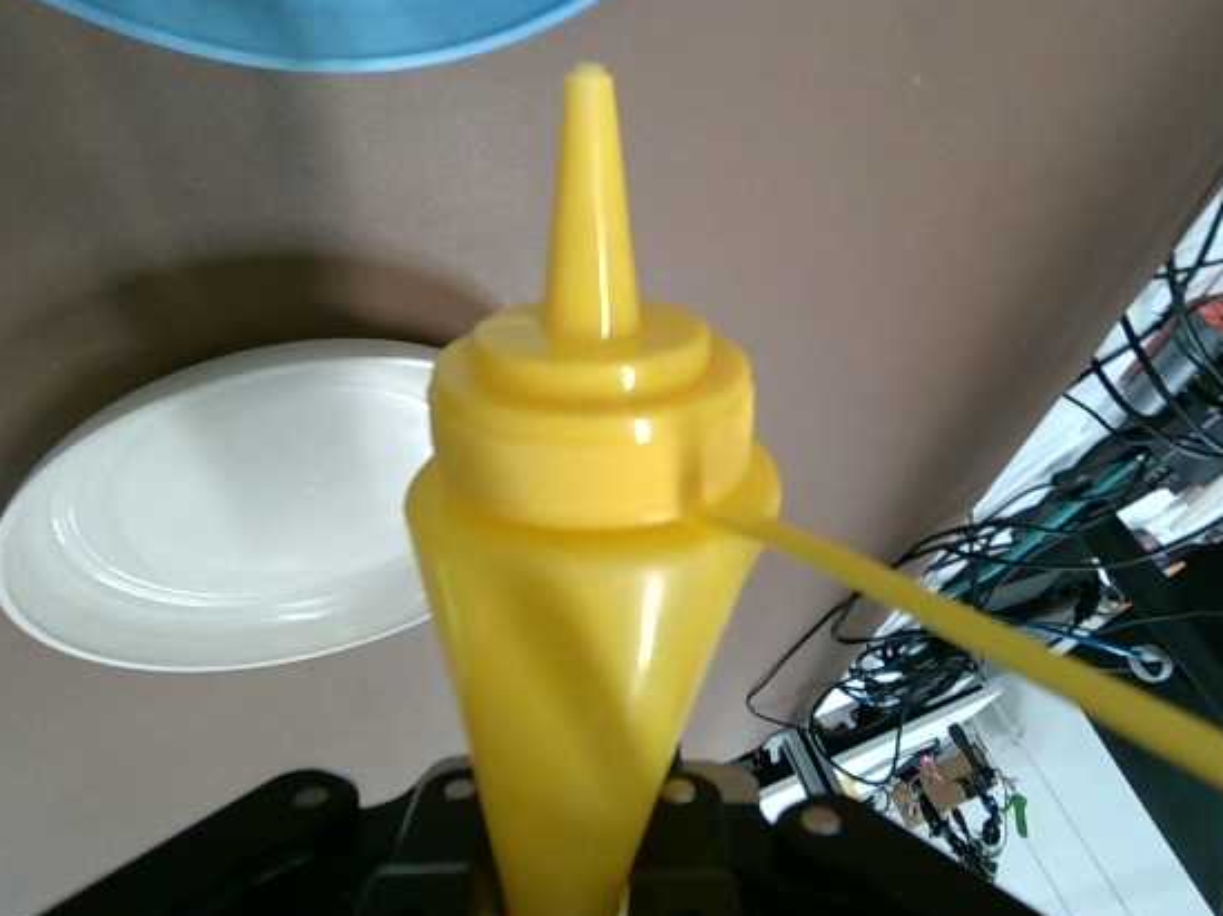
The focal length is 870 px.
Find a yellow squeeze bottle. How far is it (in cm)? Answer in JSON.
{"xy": [593, 415], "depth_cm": 9.0}
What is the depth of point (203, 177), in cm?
22.1
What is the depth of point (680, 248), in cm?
32.0
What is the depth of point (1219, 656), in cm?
76.9
